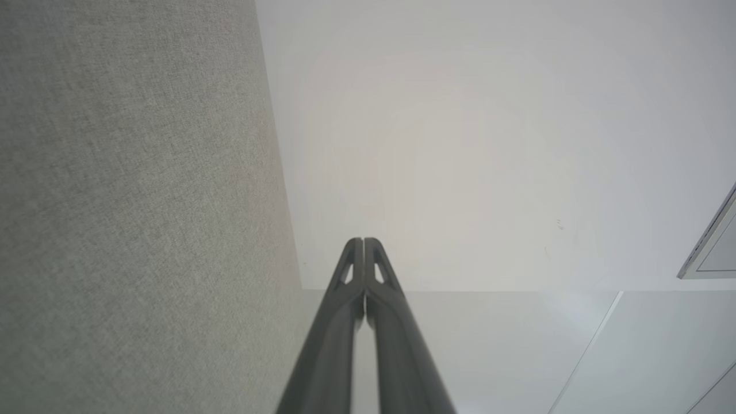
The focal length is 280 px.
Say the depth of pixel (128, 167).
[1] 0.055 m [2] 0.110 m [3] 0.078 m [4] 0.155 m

4

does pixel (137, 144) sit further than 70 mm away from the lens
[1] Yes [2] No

1

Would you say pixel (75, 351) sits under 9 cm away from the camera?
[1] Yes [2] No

2

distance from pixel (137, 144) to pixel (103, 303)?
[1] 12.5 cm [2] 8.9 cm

2

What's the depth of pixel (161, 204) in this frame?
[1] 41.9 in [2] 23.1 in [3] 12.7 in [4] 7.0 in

4

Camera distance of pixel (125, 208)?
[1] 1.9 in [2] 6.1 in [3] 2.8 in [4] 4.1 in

2

